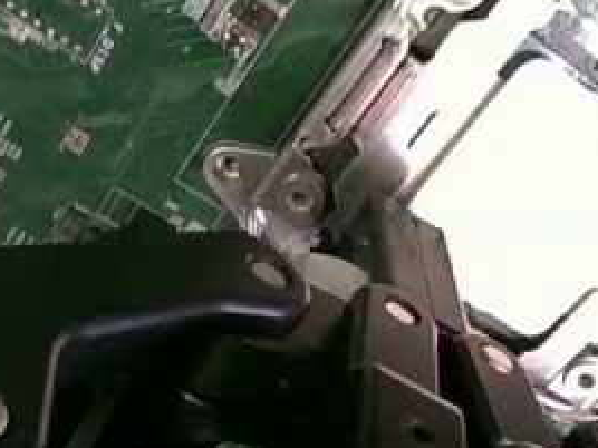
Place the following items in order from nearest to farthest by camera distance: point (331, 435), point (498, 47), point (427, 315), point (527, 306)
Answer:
point (331, 435) < point (427, 315) < point (498, 47) < point (527, 306)

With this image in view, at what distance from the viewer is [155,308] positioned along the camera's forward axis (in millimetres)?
96

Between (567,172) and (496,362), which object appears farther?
(567,172)

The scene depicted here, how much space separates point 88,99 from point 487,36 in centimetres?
6.9

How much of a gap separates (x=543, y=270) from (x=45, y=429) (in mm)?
111

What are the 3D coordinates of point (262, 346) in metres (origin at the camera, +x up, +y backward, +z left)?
(-0.015, -0.106, 0.004)

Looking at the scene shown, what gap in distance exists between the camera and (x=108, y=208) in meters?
0.168

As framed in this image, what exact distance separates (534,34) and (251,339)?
2.94 inches

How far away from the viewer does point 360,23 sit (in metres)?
0.152

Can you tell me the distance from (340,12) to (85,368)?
84 mm

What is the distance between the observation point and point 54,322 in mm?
87

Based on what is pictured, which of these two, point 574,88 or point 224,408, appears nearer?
point 224,408

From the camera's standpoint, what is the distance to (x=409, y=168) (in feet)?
0.509

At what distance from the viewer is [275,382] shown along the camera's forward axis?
108 mm

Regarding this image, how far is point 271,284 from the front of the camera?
0.364ft

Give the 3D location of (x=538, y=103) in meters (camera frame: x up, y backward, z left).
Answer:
(0.020, -0.148, -0.040)

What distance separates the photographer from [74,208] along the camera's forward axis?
0.553 feet

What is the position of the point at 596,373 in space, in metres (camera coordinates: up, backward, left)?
(-0.030, -0.173, -0.059)

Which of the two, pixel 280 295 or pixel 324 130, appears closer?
pixel 280 295

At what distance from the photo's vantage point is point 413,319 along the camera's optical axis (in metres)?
0.120

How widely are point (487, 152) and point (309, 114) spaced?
1.23 inches

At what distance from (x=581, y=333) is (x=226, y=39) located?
0.086 metres

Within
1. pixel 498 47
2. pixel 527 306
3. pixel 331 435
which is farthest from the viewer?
pixel 527 306
